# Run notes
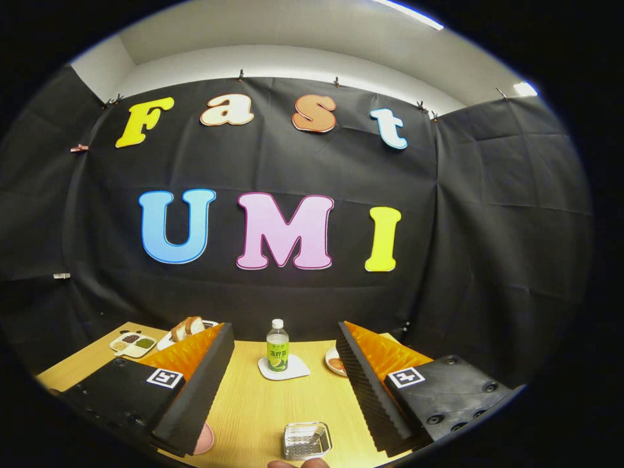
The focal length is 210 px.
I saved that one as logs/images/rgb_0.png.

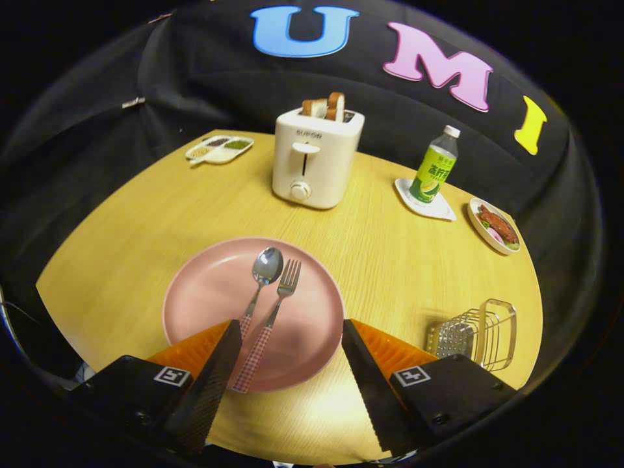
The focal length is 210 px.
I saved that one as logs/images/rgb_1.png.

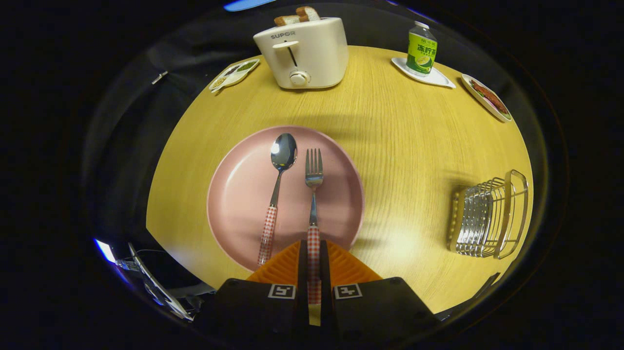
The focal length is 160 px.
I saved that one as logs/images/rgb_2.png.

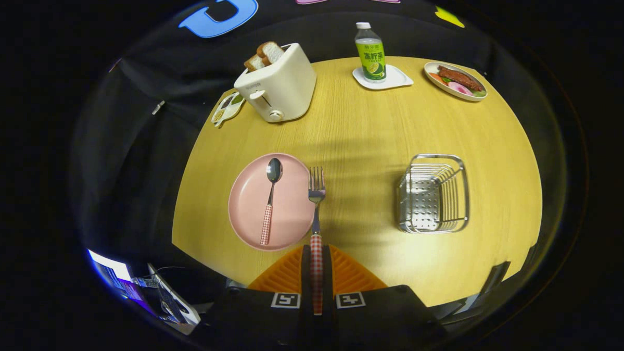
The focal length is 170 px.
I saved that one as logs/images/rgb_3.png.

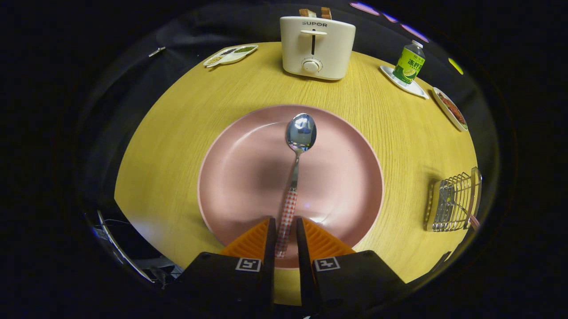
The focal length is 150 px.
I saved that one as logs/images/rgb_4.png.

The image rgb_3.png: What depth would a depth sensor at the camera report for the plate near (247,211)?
Approximately 0.335 m.

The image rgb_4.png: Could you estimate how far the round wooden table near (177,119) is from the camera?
Roughly 0.217 m from the viewpoint.

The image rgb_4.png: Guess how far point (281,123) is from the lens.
0.181 m from the camera.

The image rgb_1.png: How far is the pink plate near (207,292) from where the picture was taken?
I'd estimate 0.216 m.

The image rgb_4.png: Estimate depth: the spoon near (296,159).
0.165 m, roughly.

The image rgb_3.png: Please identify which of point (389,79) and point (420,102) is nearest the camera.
Point (420,102) is the nearer one.

